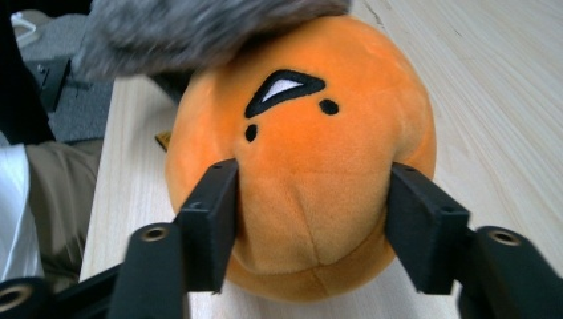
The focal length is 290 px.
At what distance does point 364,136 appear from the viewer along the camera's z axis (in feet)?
0.276

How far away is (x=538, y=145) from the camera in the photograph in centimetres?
22.3

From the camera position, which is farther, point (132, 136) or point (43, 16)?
point (43, 16)

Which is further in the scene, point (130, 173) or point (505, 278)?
point (130, 173)

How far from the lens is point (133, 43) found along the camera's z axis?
0.127 m

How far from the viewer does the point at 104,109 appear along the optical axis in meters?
1.097

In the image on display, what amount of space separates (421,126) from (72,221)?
0.952 feet

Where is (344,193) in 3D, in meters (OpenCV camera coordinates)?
(0.018, 0.010, 0.081)

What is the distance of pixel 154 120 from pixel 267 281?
165mm

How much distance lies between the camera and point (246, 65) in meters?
0.105

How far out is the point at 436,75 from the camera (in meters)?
0.267

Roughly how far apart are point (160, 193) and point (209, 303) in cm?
7.3

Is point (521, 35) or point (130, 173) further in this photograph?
point (521, 35)

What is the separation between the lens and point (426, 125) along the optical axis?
10.2 centimetres

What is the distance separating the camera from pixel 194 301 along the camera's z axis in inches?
5.74

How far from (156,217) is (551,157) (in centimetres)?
28.5

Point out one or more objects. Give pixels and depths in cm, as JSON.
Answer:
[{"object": "round orange plush toy", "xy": [312, 173], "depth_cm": 8.1}]

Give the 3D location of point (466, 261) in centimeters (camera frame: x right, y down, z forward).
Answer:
(4.4, 2.4, 6.8)
